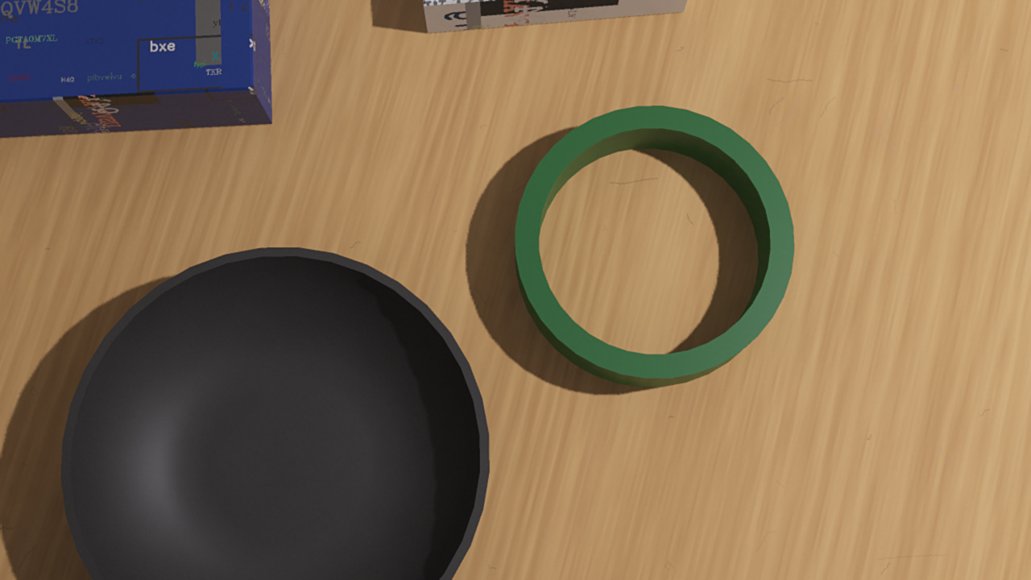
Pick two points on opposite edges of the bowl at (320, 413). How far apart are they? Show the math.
True size ≈ 13.1 cm
Endpoints: (68, 413), (485, 413)
Size in the image = 485 - 68 = 417 px
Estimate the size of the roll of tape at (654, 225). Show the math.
True size ≈ 9.3 cm
Endpoints: (654, 105), (654, 386)
Size in the image = 386 - 105 = 281 px
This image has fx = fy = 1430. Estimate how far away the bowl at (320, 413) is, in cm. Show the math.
Depth = focal length * true size / size in the image = 1430 * 13.1 / 417 = 44.9 cm
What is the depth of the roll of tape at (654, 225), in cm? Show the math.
Depth = focal length * true size / size in the image = 1430 * 9.3 / 281 = 47.3 cm
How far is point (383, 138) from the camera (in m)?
0.498
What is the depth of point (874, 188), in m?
0.496
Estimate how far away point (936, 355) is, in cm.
48.5
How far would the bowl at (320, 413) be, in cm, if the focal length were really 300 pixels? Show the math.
Depth = focal length * true size / size in the image = 300 * 13.1 / 417 = 9.4 cm
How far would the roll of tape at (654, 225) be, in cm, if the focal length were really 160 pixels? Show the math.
Depth = focal length * true size / size in the image = 160 * 9.3 / 281 = 5.3 cm
